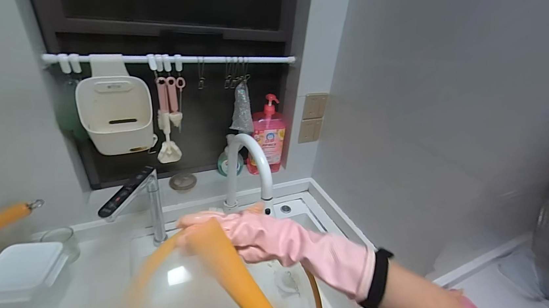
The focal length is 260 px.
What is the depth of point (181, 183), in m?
0.83
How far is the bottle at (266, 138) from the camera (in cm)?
89.8
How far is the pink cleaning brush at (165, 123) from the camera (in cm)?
73.4
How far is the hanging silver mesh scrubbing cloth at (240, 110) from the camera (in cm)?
80.3
